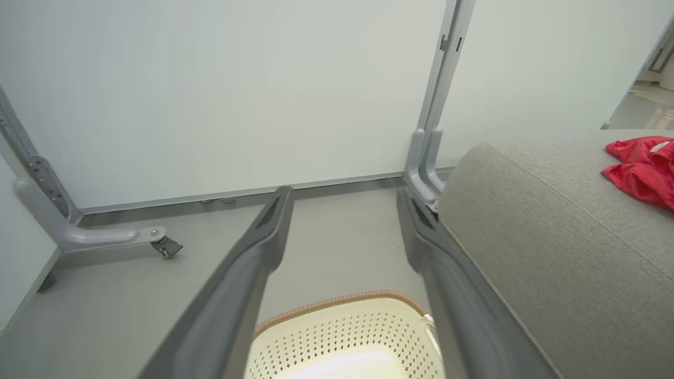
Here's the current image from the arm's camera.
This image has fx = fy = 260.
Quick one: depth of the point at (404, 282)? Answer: ~621 mm.
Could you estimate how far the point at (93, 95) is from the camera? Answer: ~507 mm.
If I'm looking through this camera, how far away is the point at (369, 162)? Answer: ~821 mm.
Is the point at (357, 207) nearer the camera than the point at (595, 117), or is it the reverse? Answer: The point at (357, 207).
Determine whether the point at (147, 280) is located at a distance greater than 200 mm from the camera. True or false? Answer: True.
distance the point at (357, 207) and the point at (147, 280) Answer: ~586 mm.
